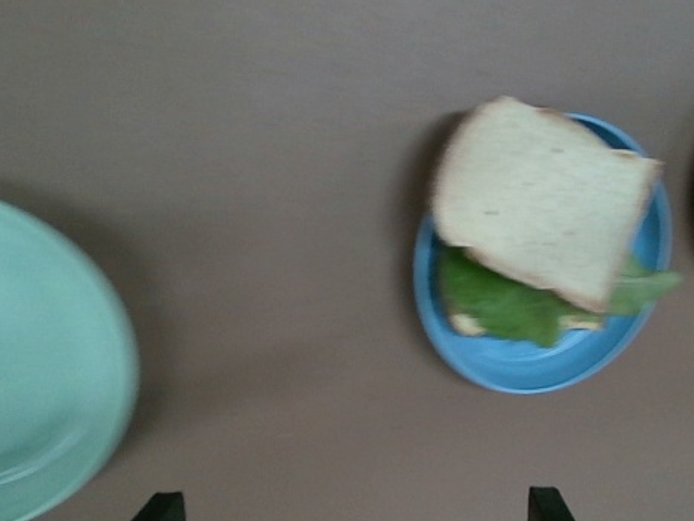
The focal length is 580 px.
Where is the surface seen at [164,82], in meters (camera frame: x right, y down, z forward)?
(-0.101, -0.099, 0.337)

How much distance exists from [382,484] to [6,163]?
1.043 ft

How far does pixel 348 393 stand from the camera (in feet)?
1.323

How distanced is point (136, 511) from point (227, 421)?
8.2 centimetres

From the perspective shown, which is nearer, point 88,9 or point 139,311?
point 88,9

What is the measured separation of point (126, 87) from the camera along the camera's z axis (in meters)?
0.333

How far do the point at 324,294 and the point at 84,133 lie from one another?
167 millimetres

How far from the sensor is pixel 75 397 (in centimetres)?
34.7

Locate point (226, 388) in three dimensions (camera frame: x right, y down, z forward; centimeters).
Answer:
(-7.8, 8.4, 38.1)

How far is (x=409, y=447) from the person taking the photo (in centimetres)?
42.5

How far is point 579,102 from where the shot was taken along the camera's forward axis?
0.404 metres

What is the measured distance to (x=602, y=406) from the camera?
464 millimetres

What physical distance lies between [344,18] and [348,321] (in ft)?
0.626

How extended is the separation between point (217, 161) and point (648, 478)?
457 millimetres

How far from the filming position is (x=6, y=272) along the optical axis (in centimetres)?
32.5

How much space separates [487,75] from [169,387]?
0.949 feet

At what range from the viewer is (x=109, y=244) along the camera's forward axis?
346 mm

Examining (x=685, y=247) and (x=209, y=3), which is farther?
(x=685, y=247)

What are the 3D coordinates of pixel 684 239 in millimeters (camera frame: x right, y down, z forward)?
(277, -18, 452)

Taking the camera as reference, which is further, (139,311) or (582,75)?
(582,75)

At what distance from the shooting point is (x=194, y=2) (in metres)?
0.333

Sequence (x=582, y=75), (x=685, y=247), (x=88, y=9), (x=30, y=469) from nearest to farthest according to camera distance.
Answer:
(x=88, y=9) < (x=30, y=469) < (x=582, y=75) < (x=685, y=247)

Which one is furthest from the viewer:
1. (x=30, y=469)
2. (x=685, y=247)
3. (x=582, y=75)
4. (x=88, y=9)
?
(x=685, y=247)
